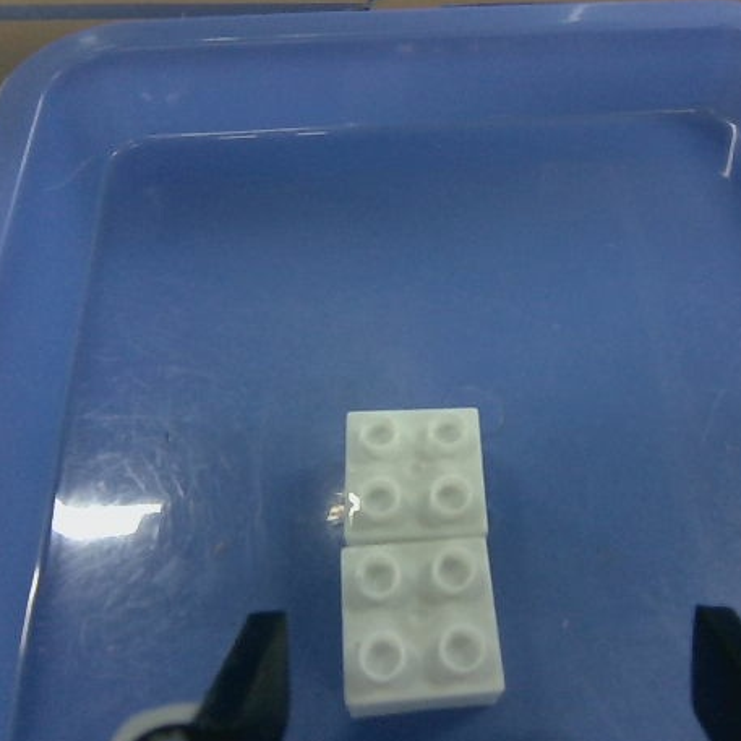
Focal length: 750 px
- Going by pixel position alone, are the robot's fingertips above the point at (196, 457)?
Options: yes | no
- no
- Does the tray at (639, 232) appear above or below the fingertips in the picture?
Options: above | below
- above
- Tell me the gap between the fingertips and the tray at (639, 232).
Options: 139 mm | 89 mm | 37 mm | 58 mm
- 139 mm
